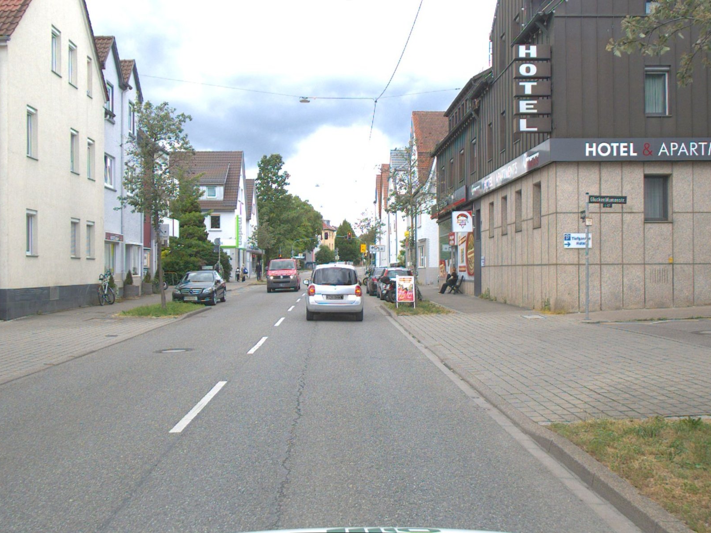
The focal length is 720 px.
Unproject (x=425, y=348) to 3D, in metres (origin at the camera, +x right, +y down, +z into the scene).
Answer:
(1.36, 1.54, 14.14)

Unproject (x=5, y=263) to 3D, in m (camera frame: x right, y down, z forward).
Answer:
(-9.89, -0.09, 20.18)

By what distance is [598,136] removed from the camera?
2078cm

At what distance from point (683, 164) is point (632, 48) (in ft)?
57.9

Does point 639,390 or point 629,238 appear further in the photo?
point 629,238

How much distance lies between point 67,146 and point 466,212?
16916 mm

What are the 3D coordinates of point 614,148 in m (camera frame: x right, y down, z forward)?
(7.38, -3.20, 20.50)

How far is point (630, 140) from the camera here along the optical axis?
2058 cm

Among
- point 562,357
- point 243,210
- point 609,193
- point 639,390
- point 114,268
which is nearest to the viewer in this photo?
point 639,390

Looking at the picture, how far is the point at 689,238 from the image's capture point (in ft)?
68.3

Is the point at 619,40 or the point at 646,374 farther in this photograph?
the point at 646,374

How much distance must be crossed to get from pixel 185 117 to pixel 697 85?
21.4 metres

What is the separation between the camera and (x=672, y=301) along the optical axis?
68.3ft

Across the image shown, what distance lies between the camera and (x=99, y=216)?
28106 mm

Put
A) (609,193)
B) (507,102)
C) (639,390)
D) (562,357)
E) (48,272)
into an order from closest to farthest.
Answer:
(639,390), (562,357), (609,193), (48,272), (507,102)

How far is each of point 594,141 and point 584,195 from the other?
4.88 ft

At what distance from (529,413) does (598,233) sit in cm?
1422

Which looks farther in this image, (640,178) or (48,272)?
(48,272)

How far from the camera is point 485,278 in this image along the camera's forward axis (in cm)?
3037

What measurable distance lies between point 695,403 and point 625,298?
44.6 feet

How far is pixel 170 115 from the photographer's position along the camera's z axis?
25.2 metres

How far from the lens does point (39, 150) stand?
22.4 meters

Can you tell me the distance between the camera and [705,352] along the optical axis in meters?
11.7
